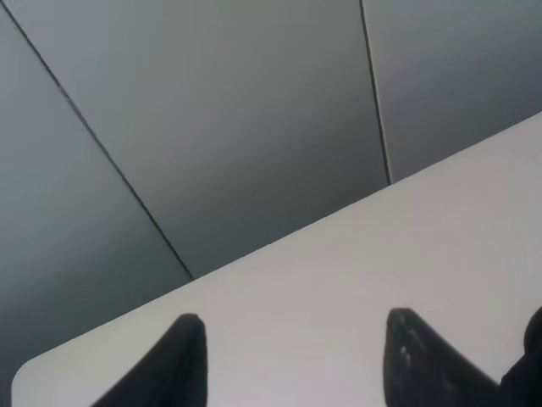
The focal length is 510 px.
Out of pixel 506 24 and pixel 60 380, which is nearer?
pixel 60 380

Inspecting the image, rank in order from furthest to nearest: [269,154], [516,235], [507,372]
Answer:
1. [269,154]
2. [516,235]
3. [507,372]

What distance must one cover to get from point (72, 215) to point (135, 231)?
0.309 feet

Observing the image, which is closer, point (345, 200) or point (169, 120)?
point (169, 120)

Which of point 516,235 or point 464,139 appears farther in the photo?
point 464,139

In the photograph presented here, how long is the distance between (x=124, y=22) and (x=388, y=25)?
0.361 metres

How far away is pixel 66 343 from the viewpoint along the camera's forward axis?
0.694 metres

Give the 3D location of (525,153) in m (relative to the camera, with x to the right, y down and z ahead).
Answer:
(0.345, -0.066, 0.703)

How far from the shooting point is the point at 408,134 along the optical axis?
866 mm

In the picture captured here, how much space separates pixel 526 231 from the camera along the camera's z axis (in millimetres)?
618

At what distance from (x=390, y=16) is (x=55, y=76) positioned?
451 mm

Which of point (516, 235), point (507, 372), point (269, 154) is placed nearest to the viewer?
point (507, 372)

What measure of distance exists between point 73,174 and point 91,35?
0.199 metres

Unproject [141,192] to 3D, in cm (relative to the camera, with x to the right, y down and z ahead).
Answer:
(-19.1, -1.4, 76.4)

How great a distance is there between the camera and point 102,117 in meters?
0.674

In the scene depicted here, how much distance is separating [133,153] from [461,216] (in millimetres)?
445

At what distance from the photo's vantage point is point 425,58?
787 millimetres

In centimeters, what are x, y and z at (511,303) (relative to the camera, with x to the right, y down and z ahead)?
(26.0, 11.0, 56.3)

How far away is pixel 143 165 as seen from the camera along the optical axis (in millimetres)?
737

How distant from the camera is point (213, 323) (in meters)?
0.649

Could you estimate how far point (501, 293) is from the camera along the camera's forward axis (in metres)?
0.574

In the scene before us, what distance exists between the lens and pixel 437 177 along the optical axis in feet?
2.339

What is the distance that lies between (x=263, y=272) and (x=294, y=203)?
215 mm
